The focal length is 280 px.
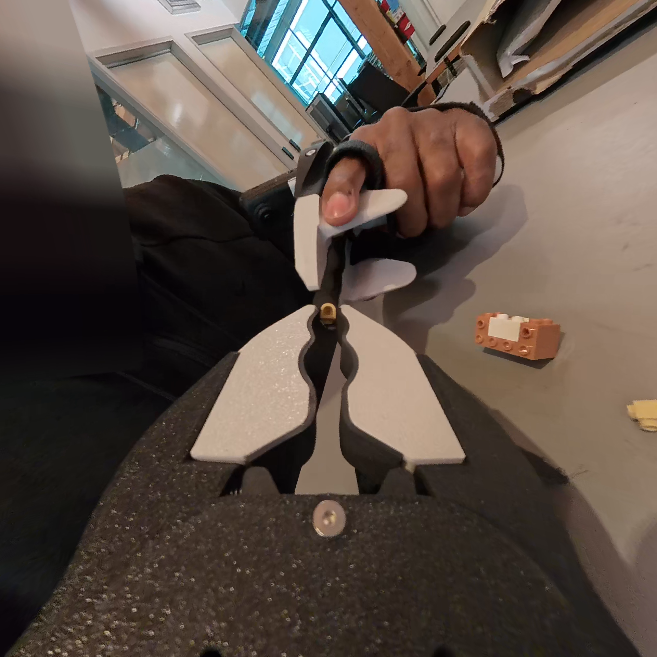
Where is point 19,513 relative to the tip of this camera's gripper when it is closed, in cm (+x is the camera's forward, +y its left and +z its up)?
(0.9, 17.2, -11.3)

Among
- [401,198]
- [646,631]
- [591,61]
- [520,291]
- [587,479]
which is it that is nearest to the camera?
[646,631]

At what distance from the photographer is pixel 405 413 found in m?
0.075

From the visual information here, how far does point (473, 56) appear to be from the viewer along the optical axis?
12.74 inches

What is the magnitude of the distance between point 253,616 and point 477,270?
0.220m

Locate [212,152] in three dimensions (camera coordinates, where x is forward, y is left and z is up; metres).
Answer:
(2.534, 1.065, 1.621)

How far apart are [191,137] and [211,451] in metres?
3.144

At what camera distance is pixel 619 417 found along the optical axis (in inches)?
4.02

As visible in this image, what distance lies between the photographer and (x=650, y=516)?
3.35 inches

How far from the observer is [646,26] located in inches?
8.35

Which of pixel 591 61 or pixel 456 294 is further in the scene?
pixel 591 61

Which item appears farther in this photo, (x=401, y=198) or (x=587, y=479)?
(x=401, y=198)

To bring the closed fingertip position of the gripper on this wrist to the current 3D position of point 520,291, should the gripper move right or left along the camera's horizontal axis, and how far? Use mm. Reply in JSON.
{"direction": "right", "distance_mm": 115}

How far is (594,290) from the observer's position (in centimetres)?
13.4

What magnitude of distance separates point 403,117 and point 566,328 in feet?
0.510

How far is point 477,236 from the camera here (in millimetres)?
225

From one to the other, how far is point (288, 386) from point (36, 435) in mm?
194

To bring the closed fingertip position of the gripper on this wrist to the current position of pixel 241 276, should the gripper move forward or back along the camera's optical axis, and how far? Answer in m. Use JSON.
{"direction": "forward", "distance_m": 0.145}

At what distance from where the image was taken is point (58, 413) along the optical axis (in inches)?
6.98

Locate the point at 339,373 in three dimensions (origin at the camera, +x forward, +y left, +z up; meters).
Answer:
(0.266, -0.011, -0.043)

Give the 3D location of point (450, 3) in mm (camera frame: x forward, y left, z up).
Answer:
(3601, -1598, 4245)

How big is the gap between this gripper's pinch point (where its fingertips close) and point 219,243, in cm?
20.6

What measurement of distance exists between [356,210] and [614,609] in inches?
6.63

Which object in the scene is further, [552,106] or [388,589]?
[552,106]

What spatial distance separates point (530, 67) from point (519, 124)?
0.123 meters

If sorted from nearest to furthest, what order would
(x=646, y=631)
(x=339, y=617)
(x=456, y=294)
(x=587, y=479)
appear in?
(x=339, y=617) → (x=646, y=631) → (x=587, y=479) → (x=456, y=294)

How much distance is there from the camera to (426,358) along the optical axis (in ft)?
0.308
